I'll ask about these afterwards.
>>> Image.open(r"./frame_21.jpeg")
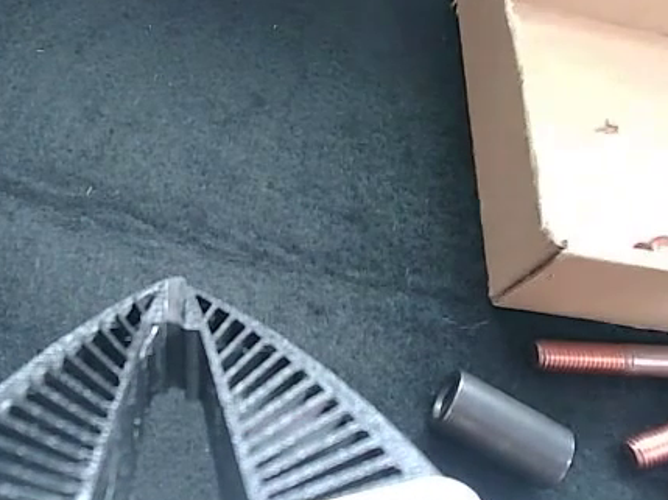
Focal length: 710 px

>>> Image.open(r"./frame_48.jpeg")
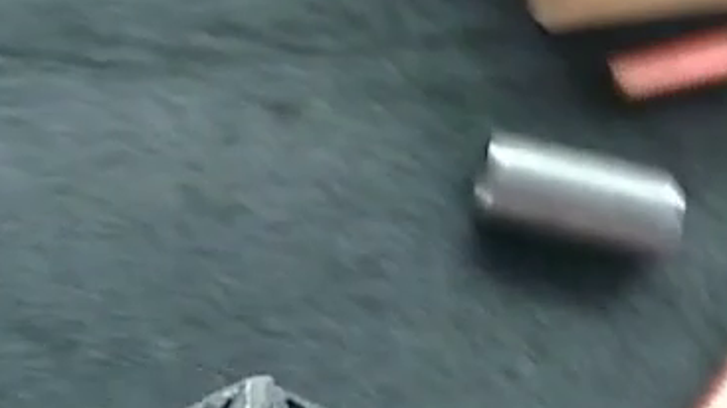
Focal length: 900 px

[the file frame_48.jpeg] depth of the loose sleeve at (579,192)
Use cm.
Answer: 15.0 cm.
